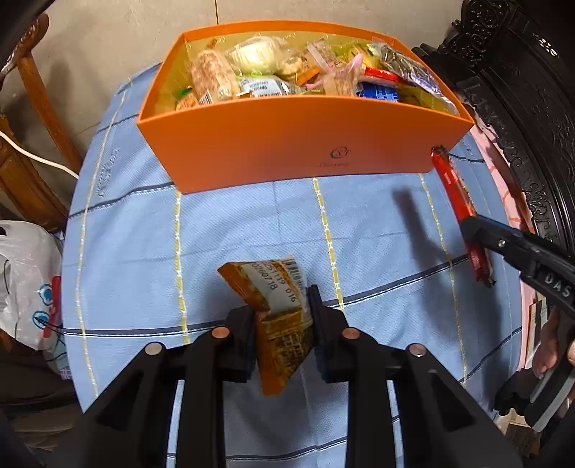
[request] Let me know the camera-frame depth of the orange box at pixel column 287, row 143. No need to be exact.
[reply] 0.19 metres
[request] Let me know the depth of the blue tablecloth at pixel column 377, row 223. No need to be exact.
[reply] 0.24 metres
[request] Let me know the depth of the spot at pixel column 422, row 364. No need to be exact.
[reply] 0.05 metres
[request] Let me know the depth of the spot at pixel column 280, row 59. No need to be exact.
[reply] 0.20 metres
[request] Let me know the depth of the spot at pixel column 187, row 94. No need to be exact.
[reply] 0.20 metres
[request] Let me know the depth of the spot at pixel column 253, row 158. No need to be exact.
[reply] 0.20 metres
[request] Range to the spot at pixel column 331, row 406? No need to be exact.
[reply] 0.17 metres
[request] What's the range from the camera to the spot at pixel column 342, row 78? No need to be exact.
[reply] 0.18 metres
